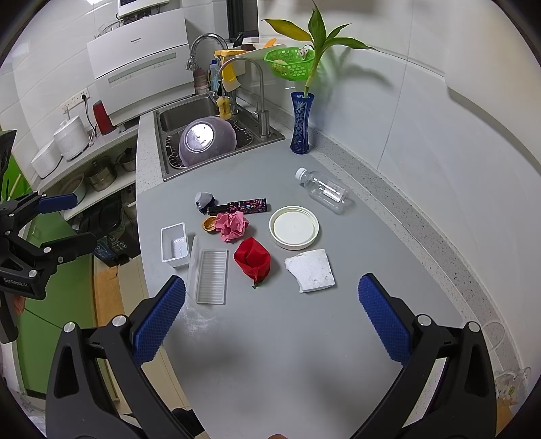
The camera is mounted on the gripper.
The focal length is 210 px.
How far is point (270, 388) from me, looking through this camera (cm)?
23.1 centimeters
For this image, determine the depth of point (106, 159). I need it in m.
1.130 meters
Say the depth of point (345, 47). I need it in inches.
12.7 inches
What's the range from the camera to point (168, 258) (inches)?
14.3 inches
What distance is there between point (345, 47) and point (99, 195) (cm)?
162.8 centimeters
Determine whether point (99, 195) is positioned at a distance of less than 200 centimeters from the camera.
Yes
